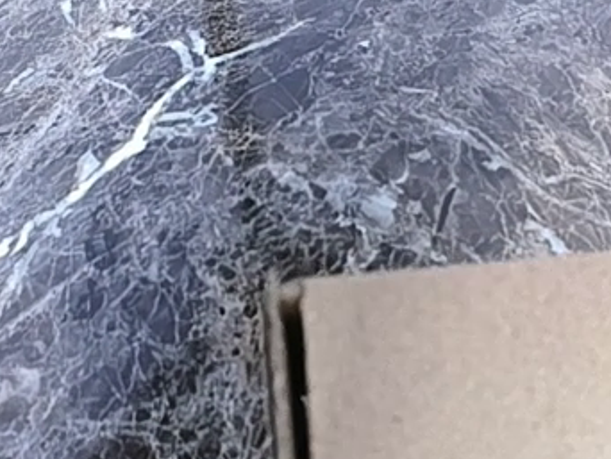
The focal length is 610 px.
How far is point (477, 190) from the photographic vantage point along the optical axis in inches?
6.98

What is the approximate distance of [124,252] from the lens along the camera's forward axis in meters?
0.172

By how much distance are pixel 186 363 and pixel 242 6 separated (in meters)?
0.156

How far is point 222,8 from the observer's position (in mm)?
243

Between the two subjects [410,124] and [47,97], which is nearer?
[410,124]

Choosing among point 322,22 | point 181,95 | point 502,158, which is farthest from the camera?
point 322,22

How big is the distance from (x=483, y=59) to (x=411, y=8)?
0.138 ft

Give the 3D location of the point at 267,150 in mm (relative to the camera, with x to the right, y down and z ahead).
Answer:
(-12, -25, 191)

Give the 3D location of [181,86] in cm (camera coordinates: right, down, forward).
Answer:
(-4.5, -5.1, 21.4)

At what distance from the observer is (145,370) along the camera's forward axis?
15.0 centimetres

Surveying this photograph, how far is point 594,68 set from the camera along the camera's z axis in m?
0.208

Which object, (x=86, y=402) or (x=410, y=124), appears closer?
(x=86, y=402)

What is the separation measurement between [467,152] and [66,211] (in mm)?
126

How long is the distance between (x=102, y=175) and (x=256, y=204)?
0.175 feet

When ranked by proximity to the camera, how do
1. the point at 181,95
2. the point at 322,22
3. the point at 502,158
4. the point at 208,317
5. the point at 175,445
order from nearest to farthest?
1. the point at 175,445
2. the point at 208,317
3. the point at 502,158
4. the point at 181,95
5. the point at 322,22

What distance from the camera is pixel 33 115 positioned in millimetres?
212

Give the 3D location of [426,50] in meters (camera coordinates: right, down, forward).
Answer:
(0.044, -0.066, 0.217)

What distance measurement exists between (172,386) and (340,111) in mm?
105

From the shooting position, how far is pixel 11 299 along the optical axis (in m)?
0.165

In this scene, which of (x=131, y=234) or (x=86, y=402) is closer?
(x=86, y=402)

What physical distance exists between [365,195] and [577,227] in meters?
0.064

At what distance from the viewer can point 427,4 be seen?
0.773 ft

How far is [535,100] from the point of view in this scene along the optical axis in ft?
0.651
